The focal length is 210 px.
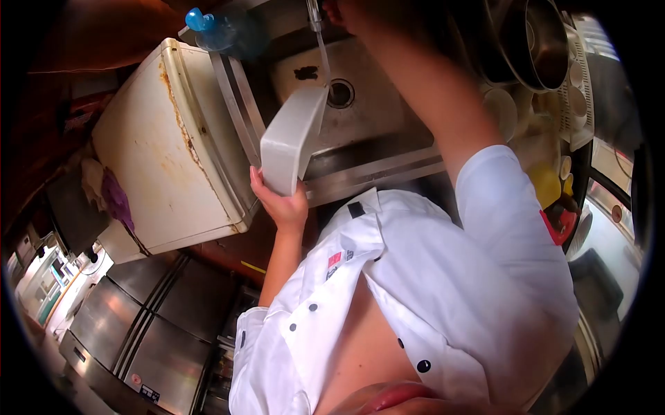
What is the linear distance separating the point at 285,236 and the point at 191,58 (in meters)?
0.57

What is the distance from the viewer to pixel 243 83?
0.49m

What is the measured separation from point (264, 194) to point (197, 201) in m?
0.25

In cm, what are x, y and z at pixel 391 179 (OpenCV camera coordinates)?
(19.0, -5.3, 59.4)

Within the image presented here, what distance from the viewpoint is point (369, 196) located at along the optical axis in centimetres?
55.5

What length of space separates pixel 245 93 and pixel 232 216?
1.111 ft

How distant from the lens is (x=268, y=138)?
1.103 feet

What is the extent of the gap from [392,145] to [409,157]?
228 millimetres

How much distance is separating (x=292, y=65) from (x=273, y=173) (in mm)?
531

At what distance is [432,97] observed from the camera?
0.25 m

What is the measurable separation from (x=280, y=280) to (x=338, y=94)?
2.156ft

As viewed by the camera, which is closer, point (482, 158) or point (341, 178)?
point (482, 158)

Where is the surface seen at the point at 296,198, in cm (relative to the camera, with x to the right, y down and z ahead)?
(-5.6, 0.0, 41.2)

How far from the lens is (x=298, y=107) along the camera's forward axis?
0.39 metres

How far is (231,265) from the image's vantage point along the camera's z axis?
6.267ft

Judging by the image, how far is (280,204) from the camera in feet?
1.33

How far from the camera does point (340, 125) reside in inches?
30.57

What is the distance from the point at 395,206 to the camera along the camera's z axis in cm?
48.2

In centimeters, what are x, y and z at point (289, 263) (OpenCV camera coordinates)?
(-7.6, 14.0, 43.6)
